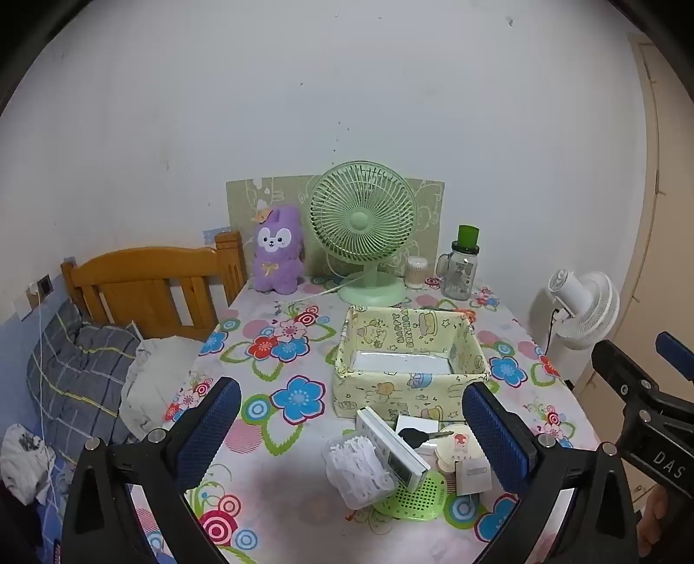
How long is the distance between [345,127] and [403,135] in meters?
0.15

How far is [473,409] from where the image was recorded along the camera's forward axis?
0.10m

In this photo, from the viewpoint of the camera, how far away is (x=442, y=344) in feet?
1.43

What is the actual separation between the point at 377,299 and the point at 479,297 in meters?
0.29

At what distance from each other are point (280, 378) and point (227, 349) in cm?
13.9

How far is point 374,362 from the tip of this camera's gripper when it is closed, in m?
0.32

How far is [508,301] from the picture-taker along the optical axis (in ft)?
2.72

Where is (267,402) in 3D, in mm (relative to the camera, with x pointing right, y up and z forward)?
(-124, -150, 370)

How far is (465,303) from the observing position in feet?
2.08

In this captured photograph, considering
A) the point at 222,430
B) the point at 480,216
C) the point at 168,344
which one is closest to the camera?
the point at 222,430

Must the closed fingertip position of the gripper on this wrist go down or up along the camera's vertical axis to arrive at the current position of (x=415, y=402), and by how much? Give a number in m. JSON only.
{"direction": "down", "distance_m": 0.092}

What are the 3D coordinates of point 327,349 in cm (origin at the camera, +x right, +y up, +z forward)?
(-4.2, -8.4, 48.7)

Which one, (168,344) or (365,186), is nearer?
(365,186)

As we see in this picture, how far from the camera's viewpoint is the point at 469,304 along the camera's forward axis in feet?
2.06

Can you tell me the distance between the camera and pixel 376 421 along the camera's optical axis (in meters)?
0.30

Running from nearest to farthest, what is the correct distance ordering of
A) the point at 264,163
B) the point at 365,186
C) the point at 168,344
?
the point at 365,186
the point at 168,344
the point at 264,163

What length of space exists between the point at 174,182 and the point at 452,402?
2.798 ft

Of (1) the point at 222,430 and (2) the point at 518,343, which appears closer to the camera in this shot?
(1) the point at 222,430

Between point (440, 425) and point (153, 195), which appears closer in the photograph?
point (440, 425)

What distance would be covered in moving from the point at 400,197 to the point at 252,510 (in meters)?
0.53

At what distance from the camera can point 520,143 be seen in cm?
56.4

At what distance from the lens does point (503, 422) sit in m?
0.07

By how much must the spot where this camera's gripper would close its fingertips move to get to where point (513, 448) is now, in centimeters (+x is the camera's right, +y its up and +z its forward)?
(5.1, -1.1, -6.8)

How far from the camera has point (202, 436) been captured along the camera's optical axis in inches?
2.84

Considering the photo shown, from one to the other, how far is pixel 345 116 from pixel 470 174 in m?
0.37

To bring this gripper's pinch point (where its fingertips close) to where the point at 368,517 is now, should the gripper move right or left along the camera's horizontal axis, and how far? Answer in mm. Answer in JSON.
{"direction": "right", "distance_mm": 21}

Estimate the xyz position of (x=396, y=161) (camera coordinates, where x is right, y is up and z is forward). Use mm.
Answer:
(120, 367, 613)
